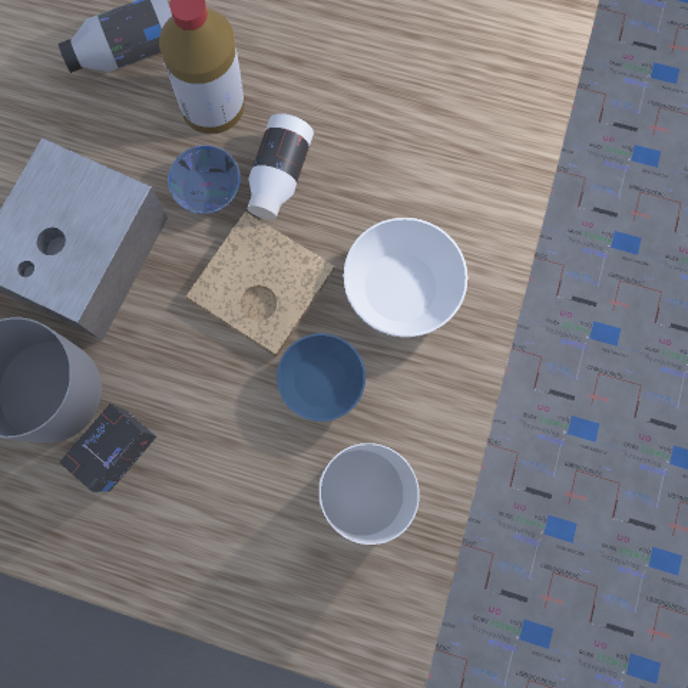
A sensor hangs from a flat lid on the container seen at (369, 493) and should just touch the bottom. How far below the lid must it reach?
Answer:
3.7 inches
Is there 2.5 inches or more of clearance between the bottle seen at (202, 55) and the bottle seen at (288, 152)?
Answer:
nope
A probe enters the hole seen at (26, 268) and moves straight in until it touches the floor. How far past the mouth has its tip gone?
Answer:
0.6 inches
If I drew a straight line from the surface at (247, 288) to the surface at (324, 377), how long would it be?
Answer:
4.5 inches
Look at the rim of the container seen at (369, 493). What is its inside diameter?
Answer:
3.1 inches
